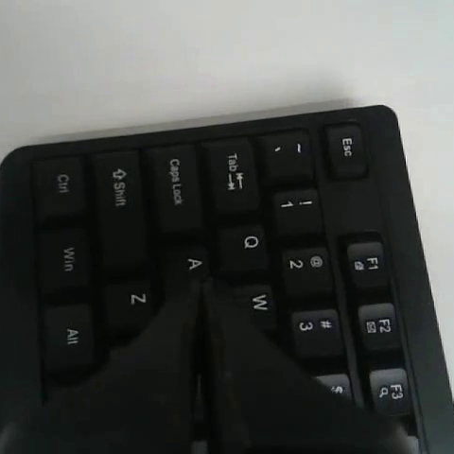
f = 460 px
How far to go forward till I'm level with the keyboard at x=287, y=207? 39 mm
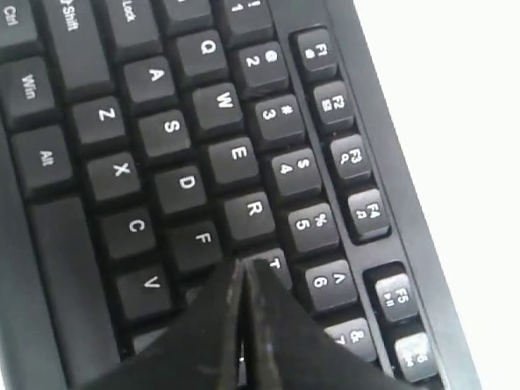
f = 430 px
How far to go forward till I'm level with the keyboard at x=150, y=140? 35 mm
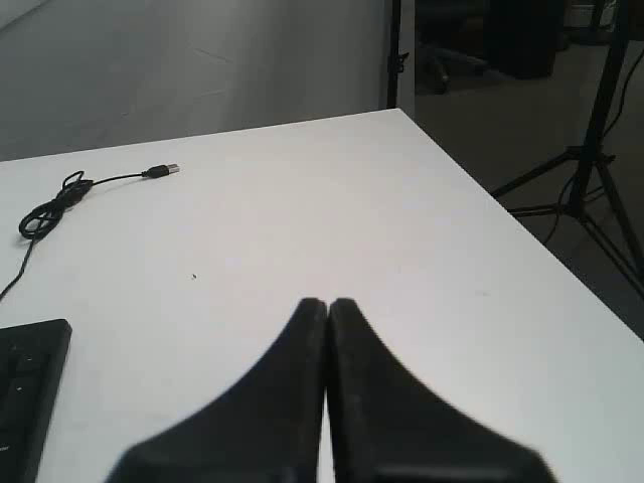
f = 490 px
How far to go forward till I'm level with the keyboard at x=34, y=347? 169 mm
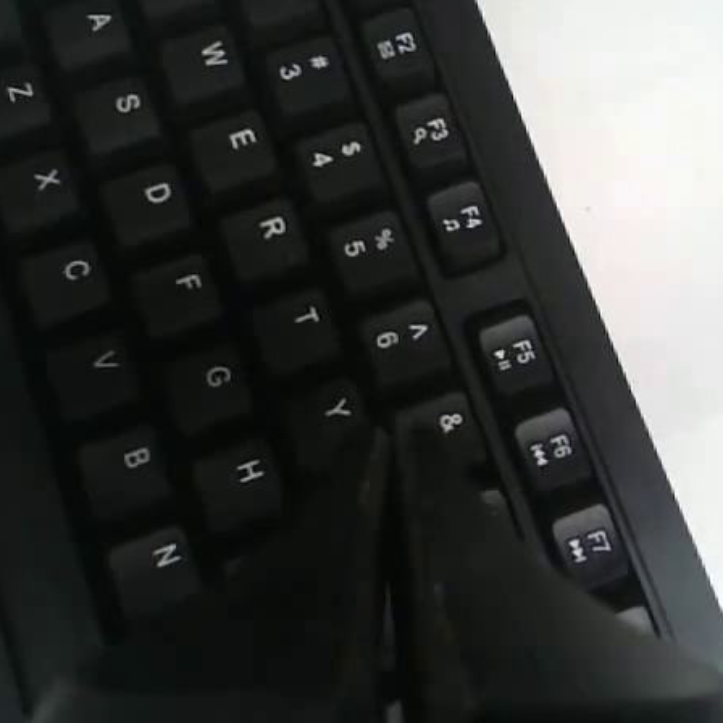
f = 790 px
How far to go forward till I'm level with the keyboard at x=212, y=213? 51 mm
